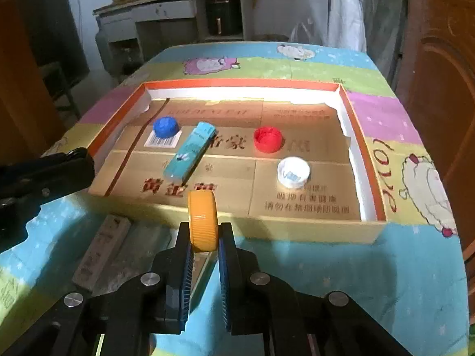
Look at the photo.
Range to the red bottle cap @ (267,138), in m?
About 0.260 m from the camera.
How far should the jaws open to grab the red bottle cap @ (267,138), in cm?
Just about 3.1 cm.
